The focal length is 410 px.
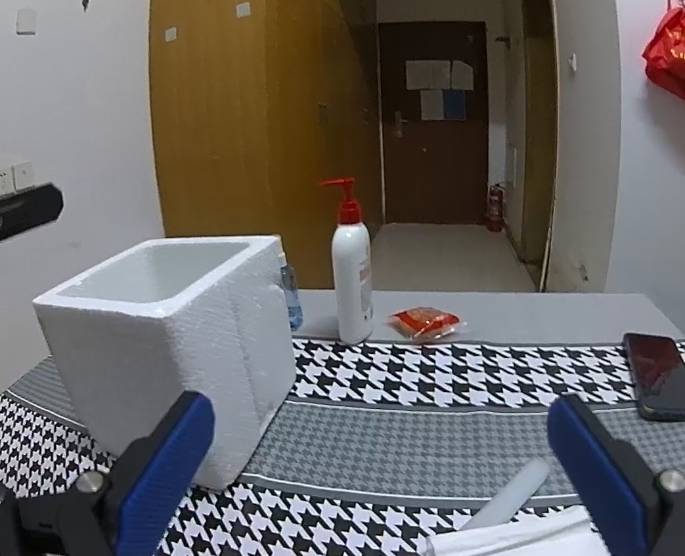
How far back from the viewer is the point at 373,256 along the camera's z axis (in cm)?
315.4

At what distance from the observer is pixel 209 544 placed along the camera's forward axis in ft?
0.78

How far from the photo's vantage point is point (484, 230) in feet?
12.05

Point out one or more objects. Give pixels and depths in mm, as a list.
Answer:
- red packet (425,322): 488 mm
- black phone (662,375): 331 mm
- pump bottle (351,279): 470 mm
- white tube (511,496): 246 mm

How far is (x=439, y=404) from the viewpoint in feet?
1.24

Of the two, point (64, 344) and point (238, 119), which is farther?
point (238, 119)

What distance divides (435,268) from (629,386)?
2517mm

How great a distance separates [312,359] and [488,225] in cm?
352.6

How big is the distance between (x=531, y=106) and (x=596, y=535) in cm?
280.4

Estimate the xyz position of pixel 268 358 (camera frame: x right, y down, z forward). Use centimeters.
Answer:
(-6.8, 7.4, 36.2)

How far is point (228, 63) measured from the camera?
1390 millimetres

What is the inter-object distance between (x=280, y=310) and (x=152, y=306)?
16.0 centimetres

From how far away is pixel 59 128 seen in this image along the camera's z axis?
1.08 meters

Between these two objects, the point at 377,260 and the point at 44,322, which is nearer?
the point at 44,322

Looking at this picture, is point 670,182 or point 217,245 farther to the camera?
point 670,182

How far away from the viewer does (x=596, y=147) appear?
129.0 centimetres

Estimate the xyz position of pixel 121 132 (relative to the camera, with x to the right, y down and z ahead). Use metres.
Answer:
(-0.915, -0.589, 1.394)

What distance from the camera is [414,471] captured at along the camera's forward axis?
0.30 metres
